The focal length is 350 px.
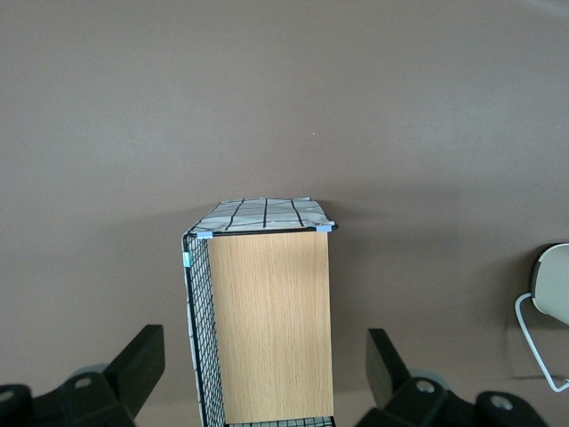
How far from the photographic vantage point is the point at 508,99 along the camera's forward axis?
0.561 metres

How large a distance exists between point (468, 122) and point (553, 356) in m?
0.454

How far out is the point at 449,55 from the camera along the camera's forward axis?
546 mm

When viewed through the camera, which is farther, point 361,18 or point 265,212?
point 361,18

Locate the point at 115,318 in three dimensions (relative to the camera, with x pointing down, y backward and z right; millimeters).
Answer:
(172, -592, -297)

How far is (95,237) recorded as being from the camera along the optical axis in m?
0.573

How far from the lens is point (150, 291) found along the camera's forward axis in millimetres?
589

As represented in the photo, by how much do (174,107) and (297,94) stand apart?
0.196 metres

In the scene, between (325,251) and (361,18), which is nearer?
(325,251)

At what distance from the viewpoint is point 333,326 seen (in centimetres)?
60.9

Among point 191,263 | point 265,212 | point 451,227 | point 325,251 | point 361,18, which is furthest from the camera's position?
point 451,227

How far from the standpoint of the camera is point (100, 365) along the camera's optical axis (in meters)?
0.598

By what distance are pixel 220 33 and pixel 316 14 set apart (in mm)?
153

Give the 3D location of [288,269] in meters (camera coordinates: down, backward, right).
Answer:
(0.060, -0.401, 0.002)

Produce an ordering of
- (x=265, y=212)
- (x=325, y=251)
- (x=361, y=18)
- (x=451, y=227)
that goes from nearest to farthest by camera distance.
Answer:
(x=325, y=251) → (x=265, y=212) → (x=361, y=18) → (x=451, y=227)

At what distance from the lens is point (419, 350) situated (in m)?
0.623

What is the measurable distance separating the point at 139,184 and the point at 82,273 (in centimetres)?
18.2

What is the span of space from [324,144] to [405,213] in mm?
181

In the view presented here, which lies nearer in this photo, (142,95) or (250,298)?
(250,298)

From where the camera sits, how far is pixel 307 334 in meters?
0.420

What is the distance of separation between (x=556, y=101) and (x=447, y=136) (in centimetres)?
18.8

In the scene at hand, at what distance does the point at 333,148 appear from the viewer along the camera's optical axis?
0.564m

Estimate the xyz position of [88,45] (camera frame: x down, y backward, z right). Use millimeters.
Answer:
(-267, -531, -308)
